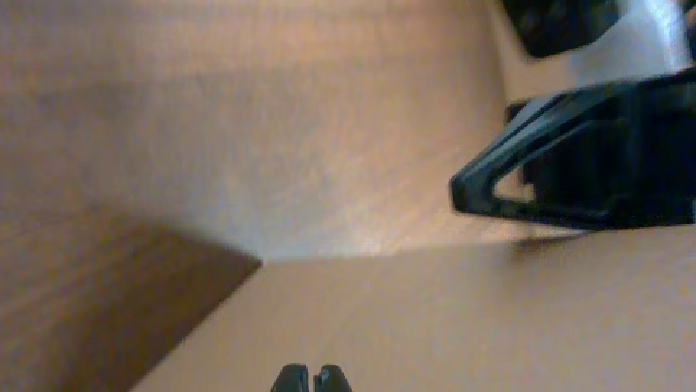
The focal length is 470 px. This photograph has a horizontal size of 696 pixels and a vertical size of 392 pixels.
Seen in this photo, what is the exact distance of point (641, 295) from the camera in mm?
150

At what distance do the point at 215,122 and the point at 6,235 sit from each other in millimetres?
138

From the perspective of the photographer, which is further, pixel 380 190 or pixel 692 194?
pixel 380 190

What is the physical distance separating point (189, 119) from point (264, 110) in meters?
0.067

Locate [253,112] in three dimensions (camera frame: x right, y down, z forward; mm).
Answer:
(-66, -58, 324)

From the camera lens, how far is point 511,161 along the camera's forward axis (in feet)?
0.648

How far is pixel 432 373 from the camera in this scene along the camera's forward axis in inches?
5.99

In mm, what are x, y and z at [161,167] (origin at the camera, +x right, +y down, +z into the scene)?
(-104, -16, 255)

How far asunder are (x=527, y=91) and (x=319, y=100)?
1.914 ft

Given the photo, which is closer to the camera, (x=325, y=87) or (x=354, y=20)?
(x=325, y=87)

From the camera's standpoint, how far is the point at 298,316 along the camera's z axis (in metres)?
0.230

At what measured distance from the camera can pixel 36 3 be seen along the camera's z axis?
212mm

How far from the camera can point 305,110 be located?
37.3 cm

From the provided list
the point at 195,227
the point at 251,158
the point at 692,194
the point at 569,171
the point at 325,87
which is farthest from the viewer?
the point at 325,87

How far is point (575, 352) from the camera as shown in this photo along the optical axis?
13.8 cm

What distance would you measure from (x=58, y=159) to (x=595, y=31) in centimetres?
25.0

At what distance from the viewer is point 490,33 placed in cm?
84.7

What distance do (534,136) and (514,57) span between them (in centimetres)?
74.6

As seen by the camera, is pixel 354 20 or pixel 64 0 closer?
pixel 64 0

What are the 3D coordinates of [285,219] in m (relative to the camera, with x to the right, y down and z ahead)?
(-0.046, 0.017, 0.336)

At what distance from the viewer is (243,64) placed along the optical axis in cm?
32.1

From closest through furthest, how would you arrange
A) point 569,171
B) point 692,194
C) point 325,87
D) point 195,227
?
point 692,194 < point 569,171 < point 195,227 < point 325,87
